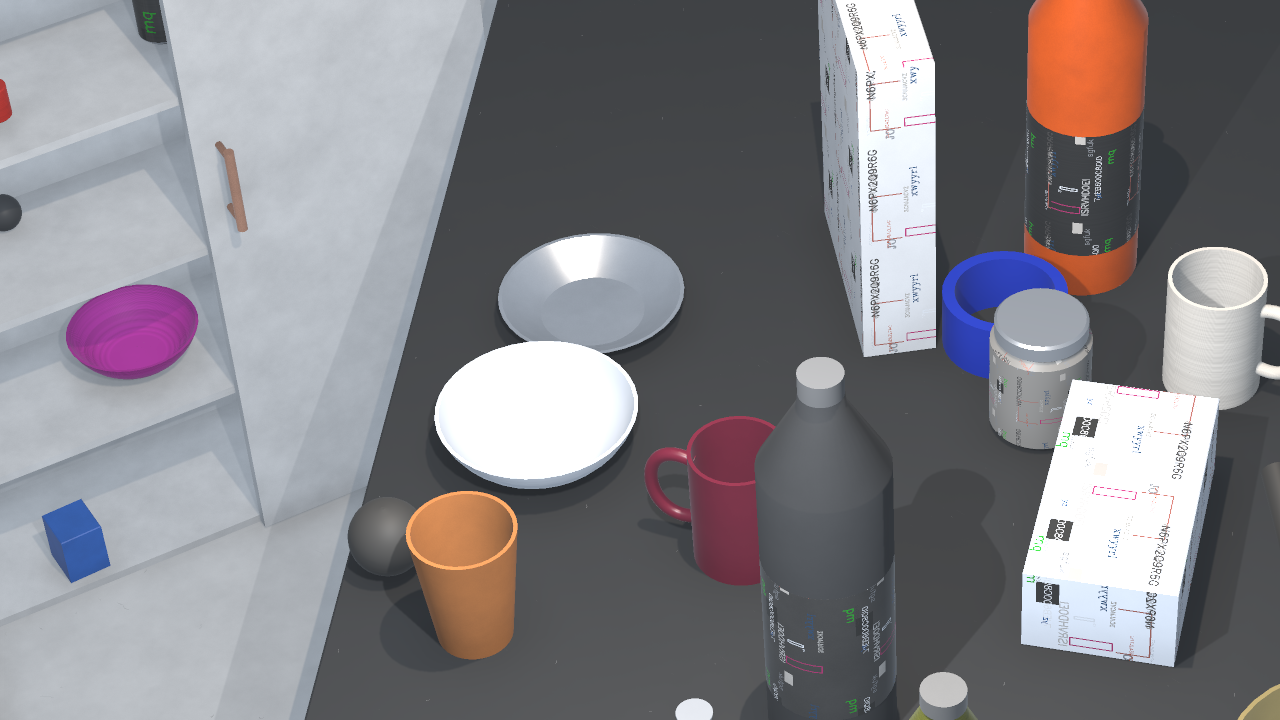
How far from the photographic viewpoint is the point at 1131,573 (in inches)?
87.02

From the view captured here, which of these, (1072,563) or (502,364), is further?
(502,364)

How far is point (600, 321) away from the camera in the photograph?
254.2 centimetres

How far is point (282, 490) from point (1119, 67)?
1.550 m

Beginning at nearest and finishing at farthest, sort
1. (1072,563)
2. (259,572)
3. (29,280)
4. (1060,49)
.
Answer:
(1072,563) < (1060,49) < (29,280) < (259,572)

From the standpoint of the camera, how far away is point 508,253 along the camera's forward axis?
2.618 metres

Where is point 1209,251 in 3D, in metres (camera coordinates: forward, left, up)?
(2.417, -0.421, 0.080)

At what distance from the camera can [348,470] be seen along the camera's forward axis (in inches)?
146.89

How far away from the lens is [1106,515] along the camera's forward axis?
2253mm

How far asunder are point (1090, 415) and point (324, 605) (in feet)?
4.845

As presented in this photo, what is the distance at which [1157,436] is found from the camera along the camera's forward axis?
7.575 feet

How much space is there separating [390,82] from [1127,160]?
3.830ft

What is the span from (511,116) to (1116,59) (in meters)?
0.584

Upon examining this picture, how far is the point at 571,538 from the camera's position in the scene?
237.0cm

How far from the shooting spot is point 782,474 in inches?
80.60

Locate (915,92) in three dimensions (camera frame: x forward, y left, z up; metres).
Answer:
(2.335, -0.197, 0.191)

